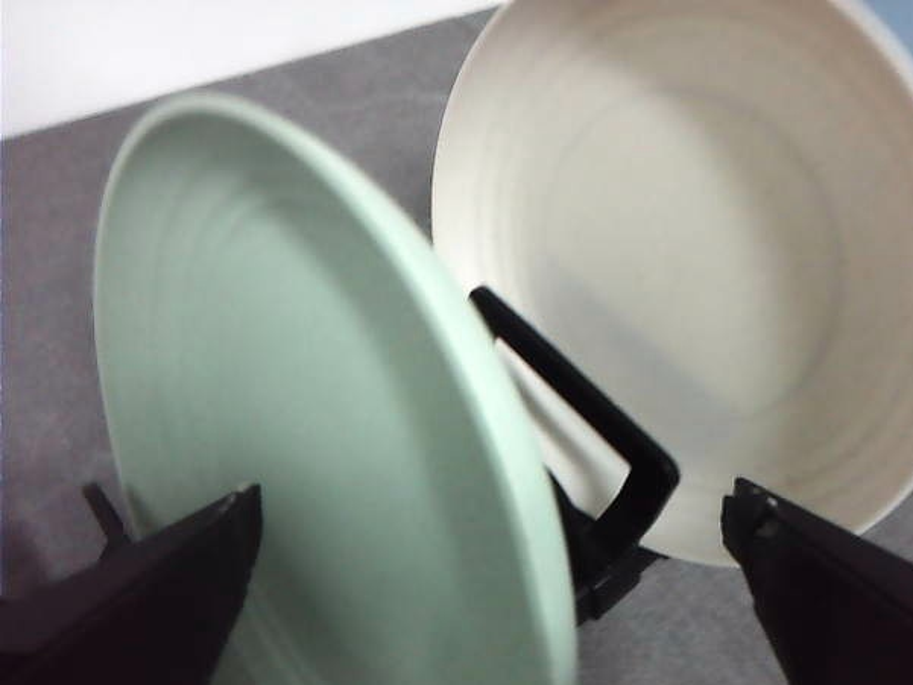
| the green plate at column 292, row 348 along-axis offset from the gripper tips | 2.2 inches |
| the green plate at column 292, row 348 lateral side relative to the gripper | Left |
